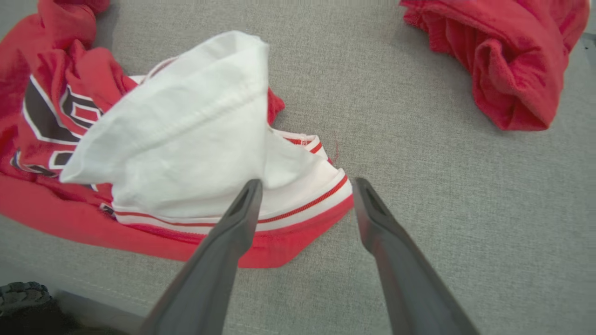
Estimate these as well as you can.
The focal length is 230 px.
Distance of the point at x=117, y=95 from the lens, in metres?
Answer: That's 0.130 m.
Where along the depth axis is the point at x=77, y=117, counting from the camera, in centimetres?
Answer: It's about 13.8 cm away.
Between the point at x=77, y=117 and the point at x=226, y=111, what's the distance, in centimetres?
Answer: approx 11.9 cm
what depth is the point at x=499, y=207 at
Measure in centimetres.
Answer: The camera is 15.8 cm from the point at x=499, y=207.
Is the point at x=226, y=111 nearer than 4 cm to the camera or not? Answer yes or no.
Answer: No.
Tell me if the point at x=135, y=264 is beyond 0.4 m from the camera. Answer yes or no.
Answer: No.
